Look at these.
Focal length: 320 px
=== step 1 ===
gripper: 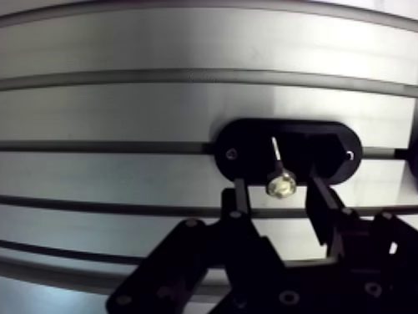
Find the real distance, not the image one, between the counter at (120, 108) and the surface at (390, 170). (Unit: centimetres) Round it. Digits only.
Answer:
21
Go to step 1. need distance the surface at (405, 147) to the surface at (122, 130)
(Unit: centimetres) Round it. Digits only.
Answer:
21
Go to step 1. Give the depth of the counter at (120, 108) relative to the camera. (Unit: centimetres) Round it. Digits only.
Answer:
21
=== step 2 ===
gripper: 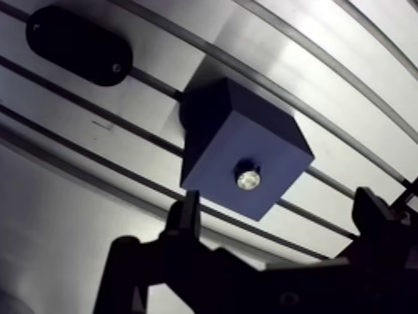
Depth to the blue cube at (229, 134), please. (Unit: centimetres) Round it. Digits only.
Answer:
22
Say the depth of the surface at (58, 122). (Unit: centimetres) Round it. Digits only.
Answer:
29
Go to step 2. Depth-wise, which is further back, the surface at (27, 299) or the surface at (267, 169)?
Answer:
surface at (27, 299)
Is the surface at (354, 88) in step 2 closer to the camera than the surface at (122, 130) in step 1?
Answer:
no
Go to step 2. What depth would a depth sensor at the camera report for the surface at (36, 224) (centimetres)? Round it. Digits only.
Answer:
35
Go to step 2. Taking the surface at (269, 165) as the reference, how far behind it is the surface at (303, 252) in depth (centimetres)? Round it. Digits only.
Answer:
16
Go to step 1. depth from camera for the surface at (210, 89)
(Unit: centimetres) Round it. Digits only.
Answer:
21
